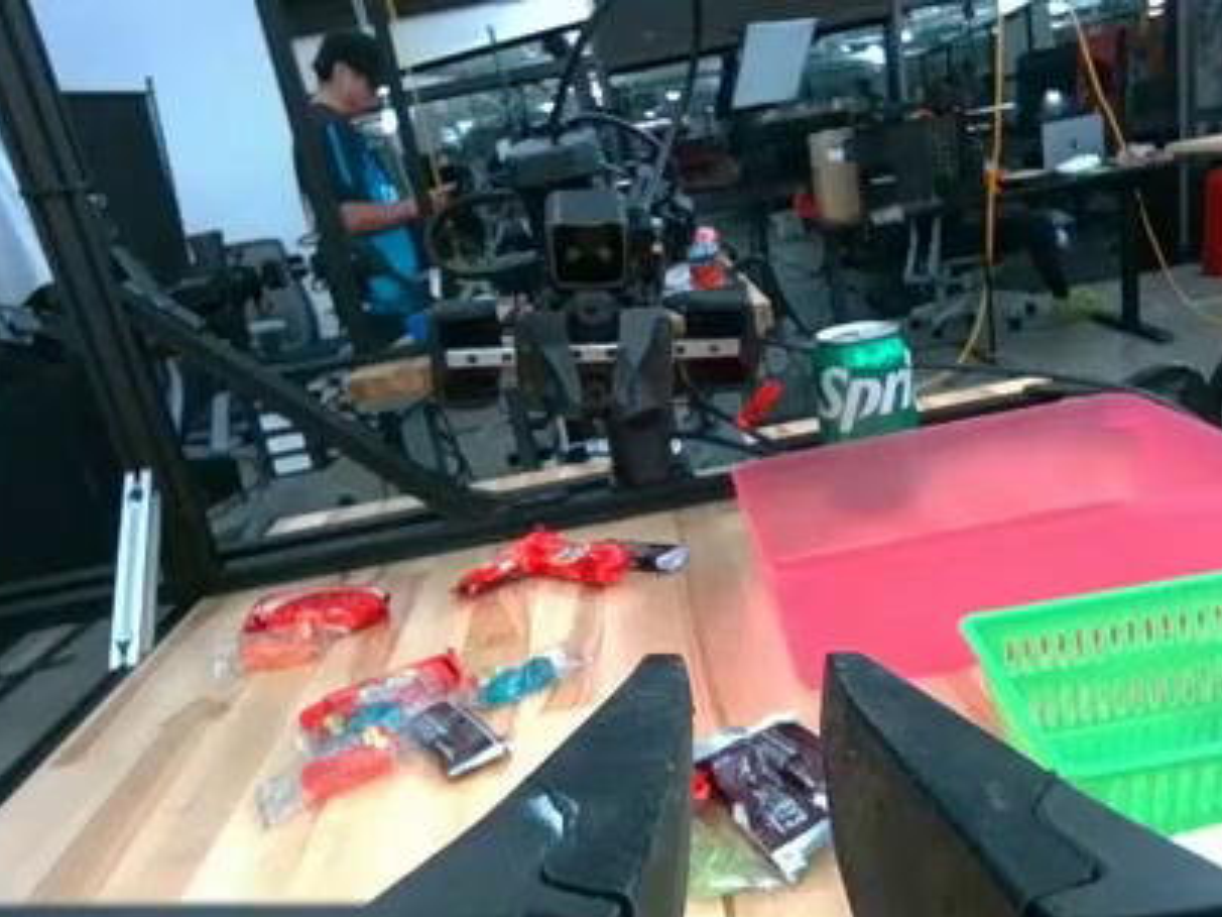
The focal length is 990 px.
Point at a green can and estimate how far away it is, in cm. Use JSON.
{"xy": [860, 382], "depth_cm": 62.9}
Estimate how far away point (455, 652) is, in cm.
58.5
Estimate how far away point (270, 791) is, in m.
0.468
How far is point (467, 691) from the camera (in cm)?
53.0
